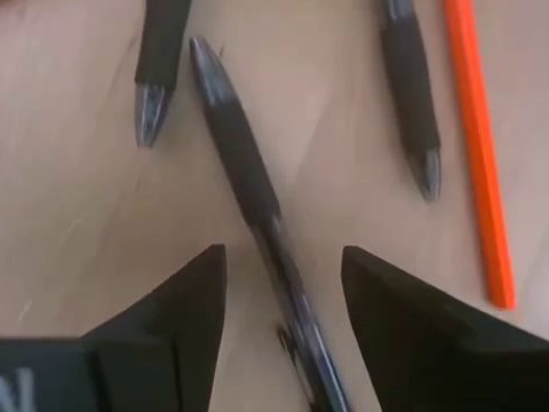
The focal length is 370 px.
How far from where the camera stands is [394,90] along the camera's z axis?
11.3 centimetres

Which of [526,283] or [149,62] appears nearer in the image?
[149,62]

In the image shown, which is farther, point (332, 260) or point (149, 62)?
point (332, 260)

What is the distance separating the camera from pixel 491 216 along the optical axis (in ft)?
0.414

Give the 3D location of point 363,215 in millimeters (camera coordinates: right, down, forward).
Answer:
(28, 3, 120)

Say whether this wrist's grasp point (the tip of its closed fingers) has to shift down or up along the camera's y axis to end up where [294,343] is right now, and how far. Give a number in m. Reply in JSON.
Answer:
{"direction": "down", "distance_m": 0.024}

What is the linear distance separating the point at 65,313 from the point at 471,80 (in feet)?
0.456

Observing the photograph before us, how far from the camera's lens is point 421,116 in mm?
113

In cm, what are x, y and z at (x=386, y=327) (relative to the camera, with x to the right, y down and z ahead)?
(2.3, 2.6, 8.0)

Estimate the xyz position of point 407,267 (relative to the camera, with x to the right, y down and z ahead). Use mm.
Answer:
(43, 20, 126)

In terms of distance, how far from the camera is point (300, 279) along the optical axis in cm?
11.6

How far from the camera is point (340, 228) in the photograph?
0.388 ft

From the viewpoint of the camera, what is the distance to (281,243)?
111 mm

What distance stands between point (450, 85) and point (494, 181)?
0.034 metres

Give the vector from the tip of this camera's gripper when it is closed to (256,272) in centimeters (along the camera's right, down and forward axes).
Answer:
(-0.6, 0.2, 0.3)

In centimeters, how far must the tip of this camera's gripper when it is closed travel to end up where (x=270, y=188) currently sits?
2.4

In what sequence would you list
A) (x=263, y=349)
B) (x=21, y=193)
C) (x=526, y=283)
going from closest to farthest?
(x=21, y=193) < (x=263, y=349) < (x=526, y=283)

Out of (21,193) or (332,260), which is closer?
(21,193)

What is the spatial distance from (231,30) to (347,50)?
35mm

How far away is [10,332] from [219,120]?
0.082m

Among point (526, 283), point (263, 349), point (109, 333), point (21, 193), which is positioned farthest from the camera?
point (526, 283)

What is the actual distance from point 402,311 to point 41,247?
0.298 ft

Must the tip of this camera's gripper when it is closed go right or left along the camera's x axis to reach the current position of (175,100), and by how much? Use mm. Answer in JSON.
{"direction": "left", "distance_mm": 29}

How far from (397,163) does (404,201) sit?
0.50 inches

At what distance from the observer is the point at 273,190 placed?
0.108 meters

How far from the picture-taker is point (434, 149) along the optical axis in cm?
11.5

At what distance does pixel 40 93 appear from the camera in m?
0.092
